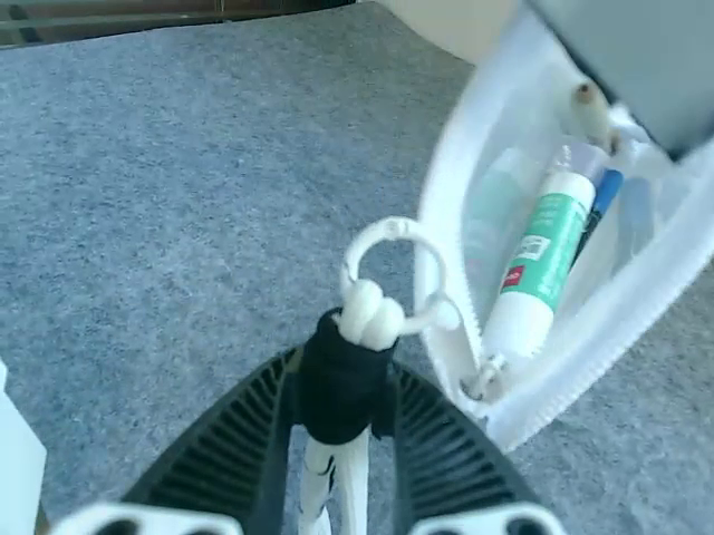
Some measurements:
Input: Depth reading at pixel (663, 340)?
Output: 297 mm
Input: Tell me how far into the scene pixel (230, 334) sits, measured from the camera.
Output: 264 mm
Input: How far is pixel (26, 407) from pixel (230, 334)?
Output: 93 mm
